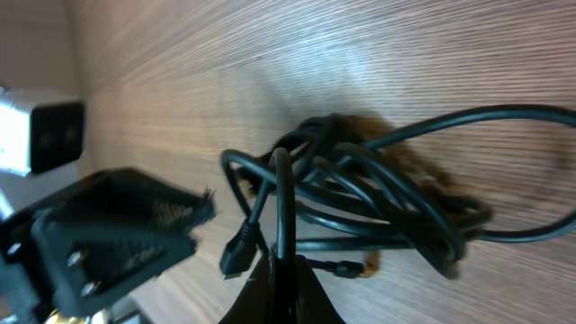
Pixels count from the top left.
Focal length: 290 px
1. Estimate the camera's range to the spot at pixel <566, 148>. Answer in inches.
5.2 in.
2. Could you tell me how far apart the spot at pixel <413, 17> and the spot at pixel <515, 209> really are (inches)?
4.7 in.
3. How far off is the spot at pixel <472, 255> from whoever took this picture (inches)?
6.6 in.
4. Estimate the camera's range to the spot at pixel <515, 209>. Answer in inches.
5.9 in.
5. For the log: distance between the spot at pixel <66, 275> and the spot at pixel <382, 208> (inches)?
6.8 in.
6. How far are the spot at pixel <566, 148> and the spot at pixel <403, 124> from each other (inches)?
3.0 in.
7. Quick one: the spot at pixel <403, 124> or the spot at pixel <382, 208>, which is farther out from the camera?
The spot at pixel <403, 124>.
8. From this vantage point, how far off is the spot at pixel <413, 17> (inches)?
6.6 in.
